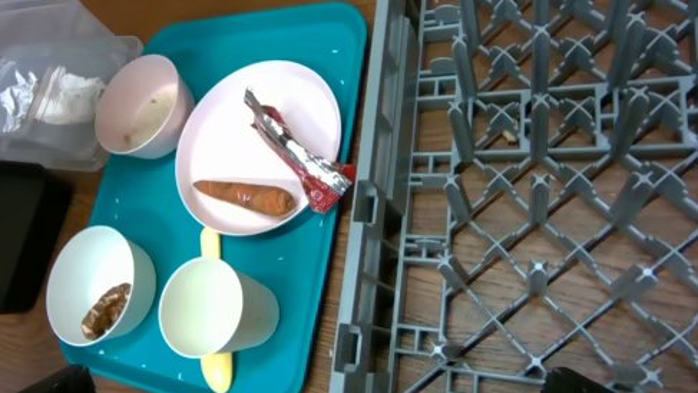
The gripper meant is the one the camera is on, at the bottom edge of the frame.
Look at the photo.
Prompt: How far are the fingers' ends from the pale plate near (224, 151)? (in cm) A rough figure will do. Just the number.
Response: 43

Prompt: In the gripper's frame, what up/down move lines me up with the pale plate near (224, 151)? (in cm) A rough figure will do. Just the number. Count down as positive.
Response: 7

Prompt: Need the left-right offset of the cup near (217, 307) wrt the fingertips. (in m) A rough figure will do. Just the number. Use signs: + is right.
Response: -0.08

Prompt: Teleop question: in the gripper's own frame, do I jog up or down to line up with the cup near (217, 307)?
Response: down

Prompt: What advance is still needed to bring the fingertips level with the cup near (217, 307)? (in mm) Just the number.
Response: 235

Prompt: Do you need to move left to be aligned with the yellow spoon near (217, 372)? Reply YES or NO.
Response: YES

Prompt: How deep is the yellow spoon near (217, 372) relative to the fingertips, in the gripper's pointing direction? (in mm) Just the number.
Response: 251

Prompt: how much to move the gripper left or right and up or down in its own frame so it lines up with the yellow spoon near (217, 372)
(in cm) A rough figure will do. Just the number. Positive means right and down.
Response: -9, 23

